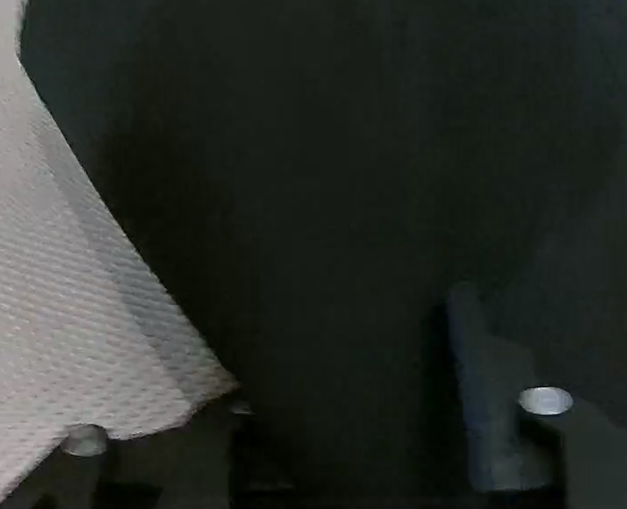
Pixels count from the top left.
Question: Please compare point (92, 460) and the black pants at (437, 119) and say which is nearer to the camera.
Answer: point (92, 460)

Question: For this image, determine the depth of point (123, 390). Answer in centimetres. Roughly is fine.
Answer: about 14 centimeters

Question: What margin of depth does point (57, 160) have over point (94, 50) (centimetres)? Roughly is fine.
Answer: about 3 centimeters

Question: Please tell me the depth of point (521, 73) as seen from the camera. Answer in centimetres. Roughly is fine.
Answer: about 16 centimeters

